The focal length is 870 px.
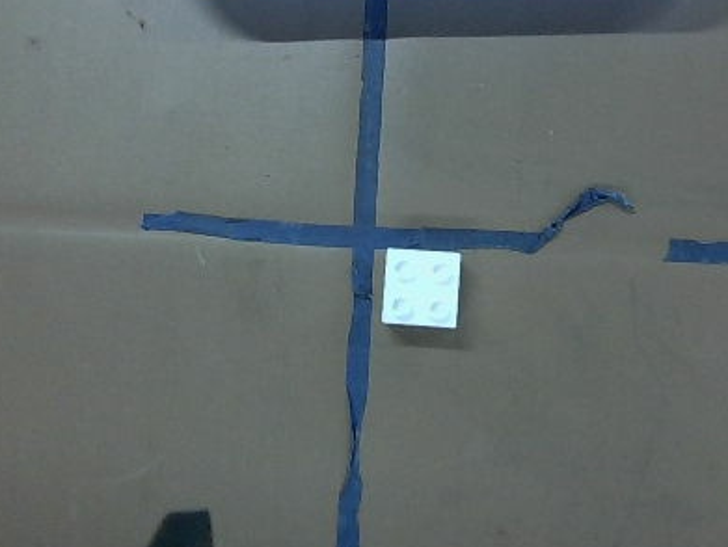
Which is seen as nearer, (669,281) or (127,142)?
(669,281)

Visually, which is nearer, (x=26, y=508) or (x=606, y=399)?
(x=606, y=399)

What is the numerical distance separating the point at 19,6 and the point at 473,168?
0.747 ft

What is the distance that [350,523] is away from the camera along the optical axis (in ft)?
1.267

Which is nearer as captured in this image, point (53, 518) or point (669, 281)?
point (669, 281)

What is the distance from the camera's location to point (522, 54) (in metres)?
0.385

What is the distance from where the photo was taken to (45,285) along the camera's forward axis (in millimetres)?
404

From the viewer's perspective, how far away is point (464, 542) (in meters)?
0.381

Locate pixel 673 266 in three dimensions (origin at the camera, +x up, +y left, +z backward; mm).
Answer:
(3, -136, -375)

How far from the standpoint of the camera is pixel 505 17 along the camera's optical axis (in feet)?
1.266

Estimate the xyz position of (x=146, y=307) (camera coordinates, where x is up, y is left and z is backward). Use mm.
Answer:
(-15, 98, -399)

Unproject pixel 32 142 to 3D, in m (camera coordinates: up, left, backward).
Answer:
(0.061, 0.154, -0.407)

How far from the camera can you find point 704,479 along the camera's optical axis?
1.216 ft

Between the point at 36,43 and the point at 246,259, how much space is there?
5.67 inches

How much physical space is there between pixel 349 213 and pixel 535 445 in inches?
5.16

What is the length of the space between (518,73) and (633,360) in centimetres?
13.7

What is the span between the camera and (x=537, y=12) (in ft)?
1.261

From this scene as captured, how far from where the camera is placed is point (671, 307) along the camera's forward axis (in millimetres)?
375

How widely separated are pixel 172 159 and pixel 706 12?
0.252 metres

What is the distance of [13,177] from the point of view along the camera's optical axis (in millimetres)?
408

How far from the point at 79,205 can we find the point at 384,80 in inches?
5.96
